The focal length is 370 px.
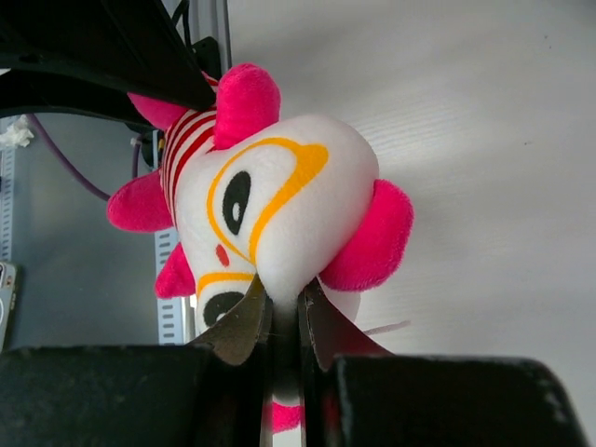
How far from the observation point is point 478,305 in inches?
11.28

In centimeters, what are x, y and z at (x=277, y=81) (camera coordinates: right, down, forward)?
(-2.2, -16.0, 40.1)

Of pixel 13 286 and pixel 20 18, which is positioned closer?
pixel 20 18

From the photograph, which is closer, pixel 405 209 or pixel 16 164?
pixel 405 209

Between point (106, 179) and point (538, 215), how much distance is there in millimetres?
521

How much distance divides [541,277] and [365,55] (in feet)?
0.824

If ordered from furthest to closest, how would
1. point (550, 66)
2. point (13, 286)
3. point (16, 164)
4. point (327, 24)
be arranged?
point (16, 164)
point (13, 286)
point (327, 24)
point (550, 66)

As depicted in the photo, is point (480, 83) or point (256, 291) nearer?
point (256, 291)

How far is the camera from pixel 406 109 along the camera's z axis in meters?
0.331

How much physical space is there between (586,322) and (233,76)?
0.930ft

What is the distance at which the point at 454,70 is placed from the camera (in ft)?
1.033

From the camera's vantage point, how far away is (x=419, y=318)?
306 millimetres

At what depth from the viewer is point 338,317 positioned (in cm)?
9.4

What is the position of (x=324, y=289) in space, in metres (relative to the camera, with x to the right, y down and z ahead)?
(0.010, 0.023, 0.132)

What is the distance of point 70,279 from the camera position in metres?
0.531

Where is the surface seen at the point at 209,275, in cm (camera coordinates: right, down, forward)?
(-3.8, 2.1, 15.6)

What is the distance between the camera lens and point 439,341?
297 mm

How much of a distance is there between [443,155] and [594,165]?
105 millimetres

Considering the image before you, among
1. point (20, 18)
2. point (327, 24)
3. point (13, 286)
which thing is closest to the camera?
point (20, 18)

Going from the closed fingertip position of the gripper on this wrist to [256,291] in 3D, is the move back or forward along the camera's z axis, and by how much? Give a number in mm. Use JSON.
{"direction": "back", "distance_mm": 35}

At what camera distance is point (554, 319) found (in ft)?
0.862

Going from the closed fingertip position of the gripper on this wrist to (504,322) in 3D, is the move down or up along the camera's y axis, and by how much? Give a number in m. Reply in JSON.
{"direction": "down", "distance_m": 0.053}

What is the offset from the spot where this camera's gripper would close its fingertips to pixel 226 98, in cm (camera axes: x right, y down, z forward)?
(-2.7, -7.6, 0.8)

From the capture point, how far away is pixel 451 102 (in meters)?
0.313

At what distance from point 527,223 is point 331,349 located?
0.875 ft

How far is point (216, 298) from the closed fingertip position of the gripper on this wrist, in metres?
0.033

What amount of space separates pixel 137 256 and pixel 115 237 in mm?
52
